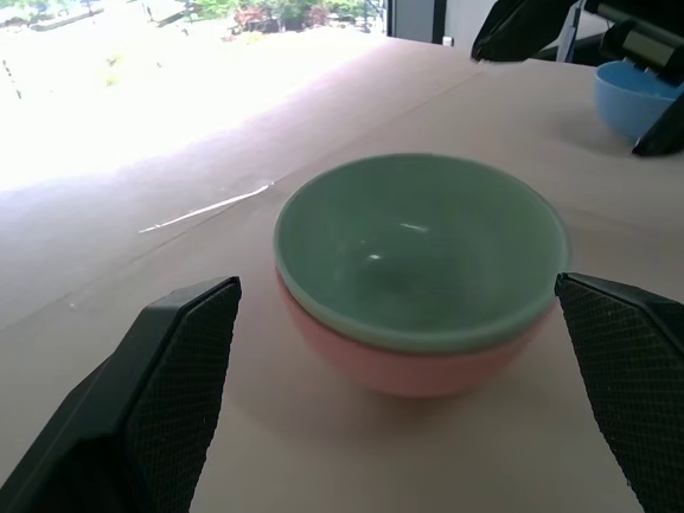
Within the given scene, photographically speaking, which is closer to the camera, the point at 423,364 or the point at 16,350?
the point at 423,364

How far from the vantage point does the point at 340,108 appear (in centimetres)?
55.7

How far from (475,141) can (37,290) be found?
0.39 m

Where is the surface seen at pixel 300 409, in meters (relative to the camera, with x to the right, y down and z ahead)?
(-0.019, 0.072, 0.220)

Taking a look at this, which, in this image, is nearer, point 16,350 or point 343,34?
point 16,350

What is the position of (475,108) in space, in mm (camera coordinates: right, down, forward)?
(155, -172, 531)

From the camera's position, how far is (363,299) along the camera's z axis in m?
0.25

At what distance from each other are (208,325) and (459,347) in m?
0.10

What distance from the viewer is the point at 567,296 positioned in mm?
100

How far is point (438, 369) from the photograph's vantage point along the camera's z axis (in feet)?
0.55

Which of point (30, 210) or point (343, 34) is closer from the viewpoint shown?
point (30, 210)

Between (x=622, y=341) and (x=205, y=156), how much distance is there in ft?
1.47

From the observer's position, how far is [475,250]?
9.56 inches

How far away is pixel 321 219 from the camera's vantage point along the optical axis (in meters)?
0.24

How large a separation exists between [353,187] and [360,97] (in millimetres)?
372

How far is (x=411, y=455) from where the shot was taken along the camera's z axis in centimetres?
19.8

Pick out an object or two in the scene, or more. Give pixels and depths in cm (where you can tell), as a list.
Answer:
- green bowl [419,249]
- pink bowl [404,367]: 16.8 cm

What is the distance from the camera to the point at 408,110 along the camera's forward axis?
1.762 ft
